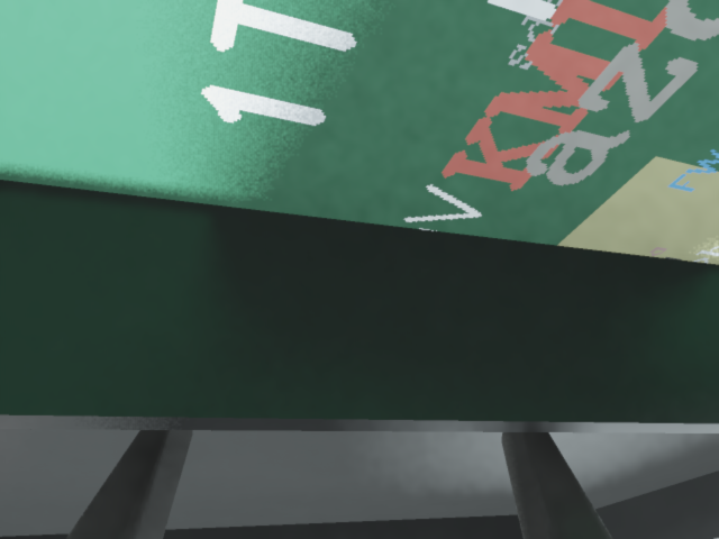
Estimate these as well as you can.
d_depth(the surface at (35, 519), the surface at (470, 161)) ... 13.5 centimetres.
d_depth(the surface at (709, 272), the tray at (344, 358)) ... 2.7 centimetres.
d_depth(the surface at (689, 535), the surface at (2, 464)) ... 10.1 centimetres.
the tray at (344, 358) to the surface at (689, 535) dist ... 25.1 centimetres.
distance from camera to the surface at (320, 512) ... 23.8 centimetres.
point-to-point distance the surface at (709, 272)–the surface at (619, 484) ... 18.3 centimetres.
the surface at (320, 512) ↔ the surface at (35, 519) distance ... 10.5 centimetres.
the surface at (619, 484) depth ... 24.1 centimetres.
